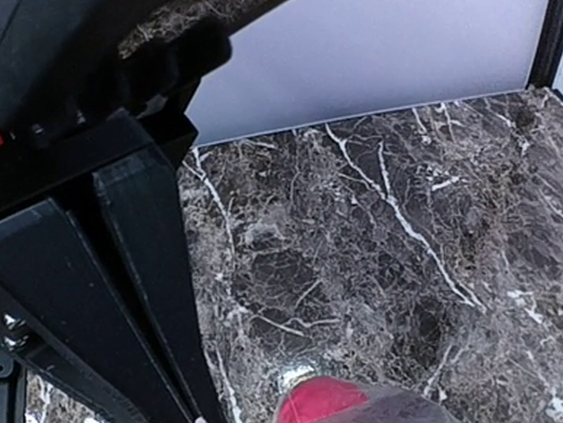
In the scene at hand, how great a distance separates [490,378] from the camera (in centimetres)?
39.0

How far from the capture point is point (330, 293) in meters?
0.452

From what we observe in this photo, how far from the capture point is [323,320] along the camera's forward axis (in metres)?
0.435

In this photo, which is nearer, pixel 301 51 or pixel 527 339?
pixel 527 339

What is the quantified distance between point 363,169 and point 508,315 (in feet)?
0.729

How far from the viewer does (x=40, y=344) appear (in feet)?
0.382

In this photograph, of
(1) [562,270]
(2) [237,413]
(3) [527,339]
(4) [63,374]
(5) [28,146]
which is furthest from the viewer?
(1) [562,270]

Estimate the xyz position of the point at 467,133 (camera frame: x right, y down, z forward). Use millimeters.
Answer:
(230, -95, 585)

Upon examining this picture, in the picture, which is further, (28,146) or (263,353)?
(263,353)

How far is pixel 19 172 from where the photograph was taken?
0.293ft

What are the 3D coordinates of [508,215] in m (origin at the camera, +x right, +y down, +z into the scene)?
(0.244, 0.003, 0.502)

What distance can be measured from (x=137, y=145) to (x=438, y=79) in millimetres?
618

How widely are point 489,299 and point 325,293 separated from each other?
156mm

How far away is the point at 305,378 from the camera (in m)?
0.401

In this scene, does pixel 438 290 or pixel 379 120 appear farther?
pixel 379 120

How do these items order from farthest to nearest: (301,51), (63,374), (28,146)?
(301,51)
(63,374)
(28,146)

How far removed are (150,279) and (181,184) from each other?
455 millimetres

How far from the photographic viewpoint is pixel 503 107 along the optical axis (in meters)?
0.616

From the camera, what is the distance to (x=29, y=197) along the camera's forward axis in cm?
8.9

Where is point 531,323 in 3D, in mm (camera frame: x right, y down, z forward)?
(236, 101, 421)

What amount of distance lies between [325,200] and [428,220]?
0.358 ft

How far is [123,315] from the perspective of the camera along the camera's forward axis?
0.096 metres
